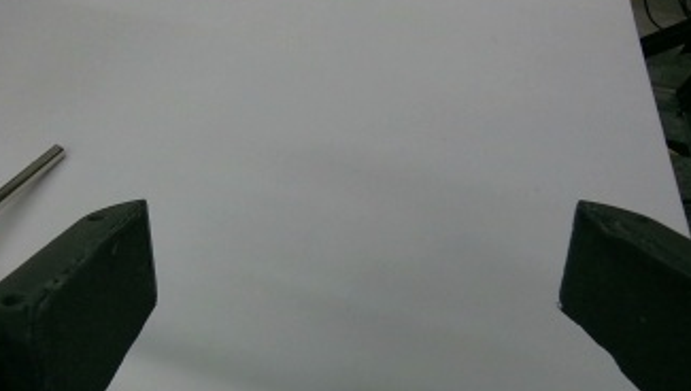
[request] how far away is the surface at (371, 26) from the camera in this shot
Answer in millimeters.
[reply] 264 mm
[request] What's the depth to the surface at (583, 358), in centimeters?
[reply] 15.8 cm
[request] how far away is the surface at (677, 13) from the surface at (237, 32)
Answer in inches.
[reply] 64.7 in
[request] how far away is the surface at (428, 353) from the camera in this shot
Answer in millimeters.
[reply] 154 mm
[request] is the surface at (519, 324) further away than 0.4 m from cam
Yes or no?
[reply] No
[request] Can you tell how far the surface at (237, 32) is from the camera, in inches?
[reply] 9.9 in
